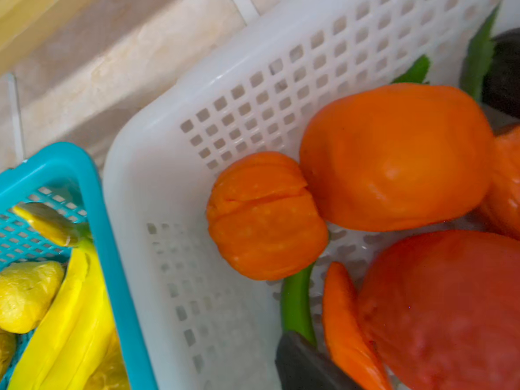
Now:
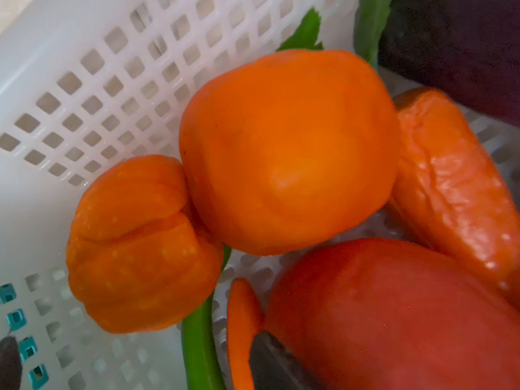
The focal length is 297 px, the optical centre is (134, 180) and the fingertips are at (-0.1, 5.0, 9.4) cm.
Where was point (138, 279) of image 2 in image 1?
[272, 227]
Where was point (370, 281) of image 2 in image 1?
[460, 252]
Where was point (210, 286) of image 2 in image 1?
[320, 251]
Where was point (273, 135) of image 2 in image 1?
[388, 138]
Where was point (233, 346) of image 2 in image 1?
[328, 315]
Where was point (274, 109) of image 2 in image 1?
[391, 121]
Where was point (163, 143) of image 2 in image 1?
[282, 146]
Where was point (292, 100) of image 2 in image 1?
[406, 116]
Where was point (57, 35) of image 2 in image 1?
[243, 61]
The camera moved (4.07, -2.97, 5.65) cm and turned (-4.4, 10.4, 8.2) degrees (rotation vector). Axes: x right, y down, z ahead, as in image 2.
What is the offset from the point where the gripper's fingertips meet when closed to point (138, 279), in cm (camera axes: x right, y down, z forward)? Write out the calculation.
Match in image 1: (272, 227)
Lens distortion: small
With the camera's turn undone = (272, 227) rotated by (4.4, -10.4, -8.2) degrees = (214, 187)
Parallax in y = 187 - 279 = -92 px
Pixels from centre = 187 - 180 = 7 px
Depth = (focal length · move down - pixels from centre · move ahead) / parallax = (297 · (-2.97) - 7 · 5.65) / (-92) = (-882.09 - 39.55) / (-92) = -921.64 / (-92) = 10.0 cm
Right of the camera ≈ 0.1 cm
Down from the camera ≈ 3.1 cm
From the fingertips = (right, down, depth) - fingertips = (0.1, 3.1, 10.0) - (-0.1, 5.0, 9.4) = (0.2, -1.9, 0.6) cm
If I closed now, would that point be between the fingertips? maybe
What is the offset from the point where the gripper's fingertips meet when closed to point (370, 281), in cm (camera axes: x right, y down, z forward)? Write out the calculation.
Match in image 1: (460, 252)
Lens distortion: small
With the camera's turn undone = (460, 252) rotated by (4.4, -10.4, -8.2) degrees = (362, 183)
Parallax in y = 183 - 281 = -98 px
Pixels from centre = 183 - 180 = 3 px
Depth = (focal length · move down - pixels from centre · move ahead) / parallax = (297 · (-2.97) - 3 · 5.65) / (-98) = (-882.09 - 16.95) / (-98) = -899.04 / (-98) = 9.2 cm
Right of the camera ≈ 7.3 cm
Down from the camera ≈ 2.9 cm
From the fingertips = (right, down, depth) - fingertips = (7.3, 2.9, 9.2) - (-0.1, 5.0, 9.4) = (7.4, -2.1, -0.2) cm
If I closed now, would that point be between the fingertips? no
